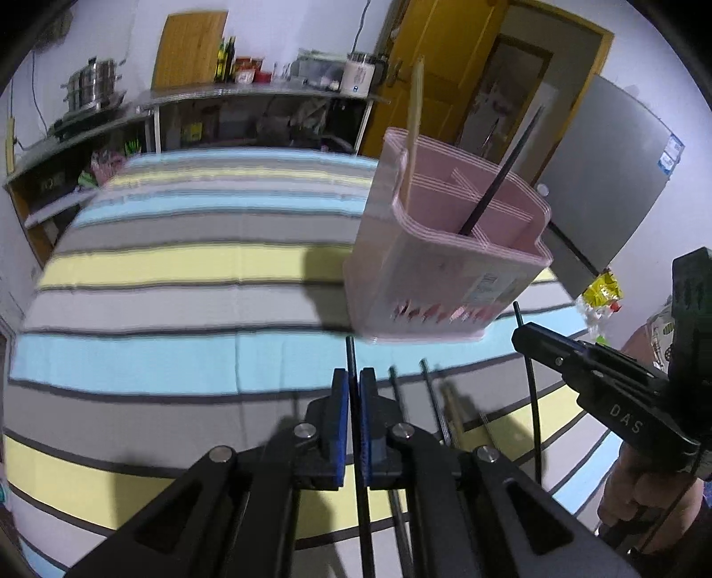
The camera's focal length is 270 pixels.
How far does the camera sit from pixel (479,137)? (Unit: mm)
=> Approximately 3020 mm.
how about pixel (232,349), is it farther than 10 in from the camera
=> No.
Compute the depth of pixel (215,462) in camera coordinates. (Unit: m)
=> The depth is 0.060 m.
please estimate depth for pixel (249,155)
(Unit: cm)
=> It's 40.5 cm away.
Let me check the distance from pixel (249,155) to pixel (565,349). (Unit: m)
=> My estimate is 0.507 m.
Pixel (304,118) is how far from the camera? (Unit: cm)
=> I'd say 126.7 cm.
